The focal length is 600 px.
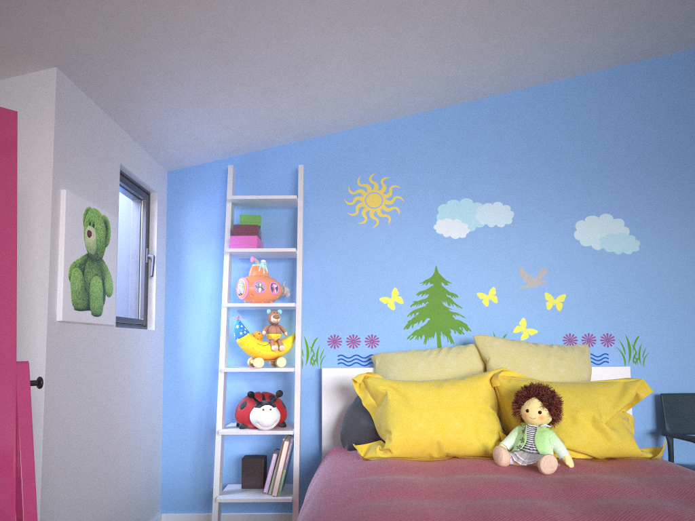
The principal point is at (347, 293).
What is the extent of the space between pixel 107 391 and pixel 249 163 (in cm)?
141

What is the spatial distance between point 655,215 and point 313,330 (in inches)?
74.7

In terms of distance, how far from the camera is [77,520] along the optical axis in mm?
2115

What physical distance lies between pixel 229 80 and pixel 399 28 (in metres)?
0.68

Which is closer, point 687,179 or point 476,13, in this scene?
point 476,13

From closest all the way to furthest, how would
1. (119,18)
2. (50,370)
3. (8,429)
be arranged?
(8,429) < (119,18) < (50,370)

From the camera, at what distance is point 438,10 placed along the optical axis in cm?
221

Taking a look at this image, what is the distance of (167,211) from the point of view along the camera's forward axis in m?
3.17

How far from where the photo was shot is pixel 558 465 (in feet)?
7.28

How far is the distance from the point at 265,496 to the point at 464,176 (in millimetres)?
1884

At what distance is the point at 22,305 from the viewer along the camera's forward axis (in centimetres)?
192

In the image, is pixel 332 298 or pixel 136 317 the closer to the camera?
pixel 136 317

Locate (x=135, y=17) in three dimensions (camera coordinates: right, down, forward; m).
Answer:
(-0.64, -0.84, 1.82)

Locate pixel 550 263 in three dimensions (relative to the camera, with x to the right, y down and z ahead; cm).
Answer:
(106, -16, 314)

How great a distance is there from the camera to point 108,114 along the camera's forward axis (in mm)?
2397

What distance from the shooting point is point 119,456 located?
8.21 feet

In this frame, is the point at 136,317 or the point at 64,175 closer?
the point at 64,175

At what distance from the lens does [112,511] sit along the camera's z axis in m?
2.43

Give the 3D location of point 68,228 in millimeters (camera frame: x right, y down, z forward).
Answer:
(-941, -218, 2030)

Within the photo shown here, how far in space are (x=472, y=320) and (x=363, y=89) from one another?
1.27m

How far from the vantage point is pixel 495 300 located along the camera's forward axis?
3.13m

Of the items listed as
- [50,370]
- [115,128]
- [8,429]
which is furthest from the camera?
[115,128]

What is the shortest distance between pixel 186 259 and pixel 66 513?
4.76ft
